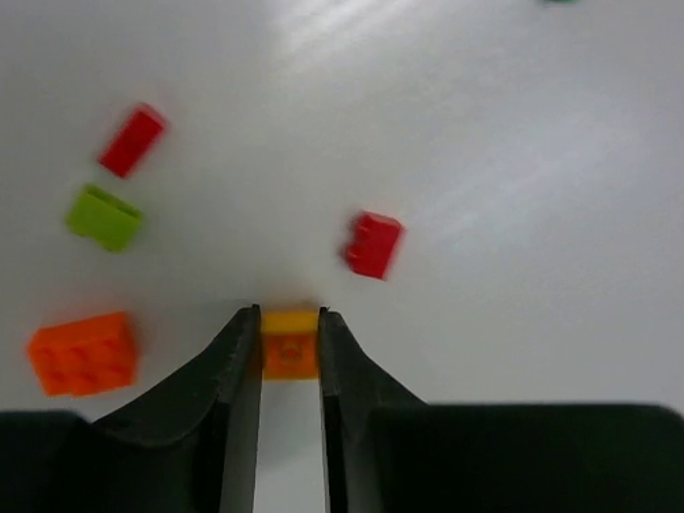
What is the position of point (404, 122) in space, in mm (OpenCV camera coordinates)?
(16, -34, 137)

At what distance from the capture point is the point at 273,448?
0.169 m

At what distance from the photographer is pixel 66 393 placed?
0.448 feet

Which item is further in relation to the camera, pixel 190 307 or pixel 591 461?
pixel 190 307

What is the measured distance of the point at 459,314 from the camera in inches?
6.45

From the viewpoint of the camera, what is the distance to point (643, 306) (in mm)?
178

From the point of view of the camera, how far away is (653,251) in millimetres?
170

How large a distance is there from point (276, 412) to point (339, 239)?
59mm

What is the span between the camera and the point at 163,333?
14.6 cm

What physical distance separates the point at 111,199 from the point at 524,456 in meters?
0.118

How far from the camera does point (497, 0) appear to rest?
130mm

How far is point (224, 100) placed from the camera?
126 mm

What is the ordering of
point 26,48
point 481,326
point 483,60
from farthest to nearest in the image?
point 481,326 > point 483,60 > point 26,48

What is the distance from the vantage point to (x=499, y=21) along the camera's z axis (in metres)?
0.132

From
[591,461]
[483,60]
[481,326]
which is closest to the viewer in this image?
[591,461]

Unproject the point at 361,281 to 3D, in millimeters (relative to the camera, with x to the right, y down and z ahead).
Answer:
(5, 7, 152)

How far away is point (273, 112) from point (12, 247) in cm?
7.3

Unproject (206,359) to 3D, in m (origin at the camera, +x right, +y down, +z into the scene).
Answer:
(-0.026, 0.020, 0.103)

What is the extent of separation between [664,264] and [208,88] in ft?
0.486

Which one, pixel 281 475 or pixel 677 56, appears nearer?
pixel 677 56

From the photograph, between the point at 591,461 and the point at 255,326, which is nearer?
the point at 591,461

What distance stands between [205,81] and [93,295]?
63 millimetres

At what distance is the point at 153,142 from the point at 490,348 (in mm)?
118
